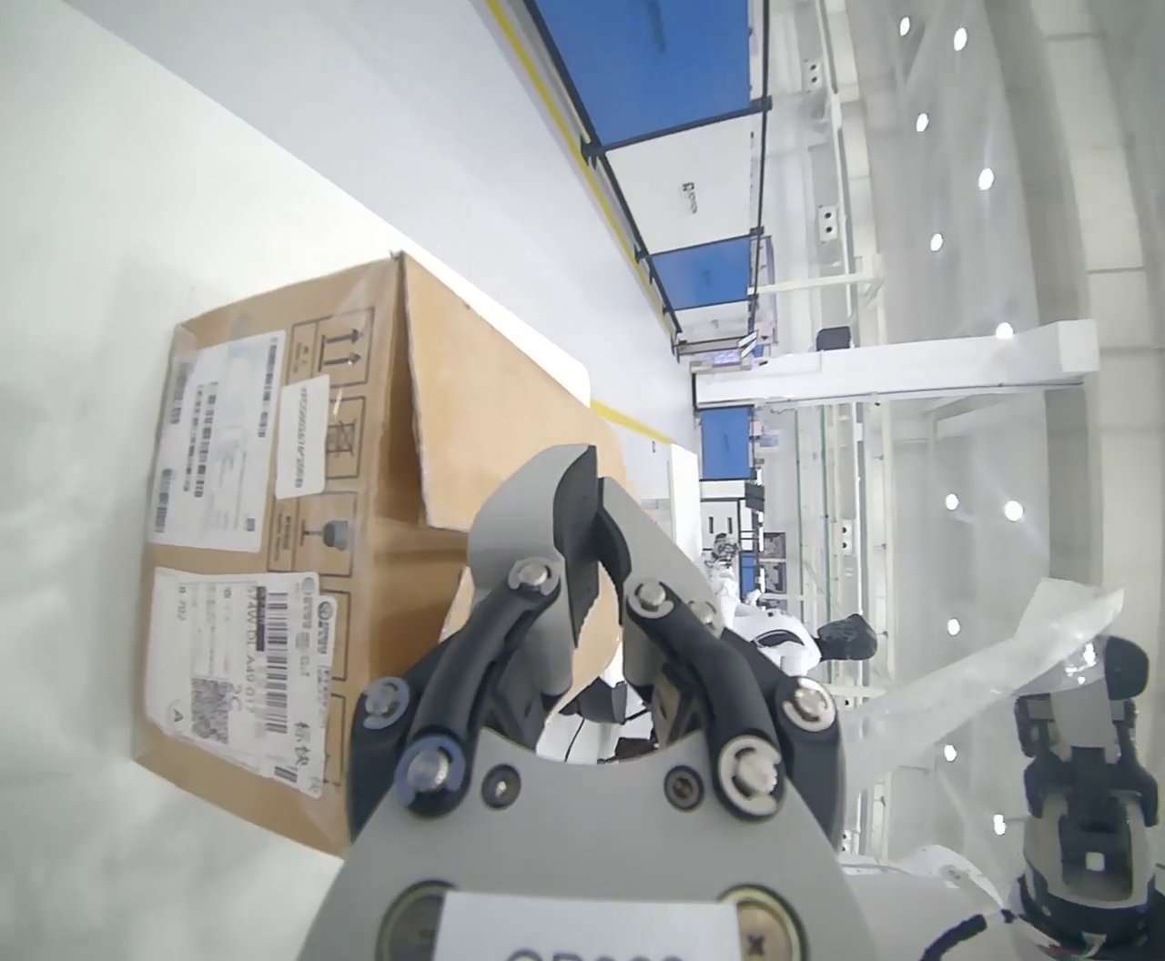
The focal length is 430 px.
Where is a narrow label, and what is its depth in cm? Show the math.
Pixel: (301, 455)
Edge pixels: (299, 496), (305, 381)
Apparent span = sqrt((305 - 299)^2 + (496 - 381)^2) = 115 px
True span: about 5.0 cm
Depth = focal length * true span / apparent span = 430 * 5.0 / 115 = 18.7 cm
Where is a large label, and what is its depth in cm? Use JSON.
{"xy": [212, 475], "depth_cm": 19.7}
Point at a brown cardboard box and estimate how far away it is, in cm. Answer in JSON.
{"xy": [439, 409], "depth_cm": 17.5}
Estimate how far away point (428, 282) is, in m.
0.186
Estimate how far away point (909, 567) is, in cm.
588.4
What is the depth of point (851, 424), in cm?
643.8
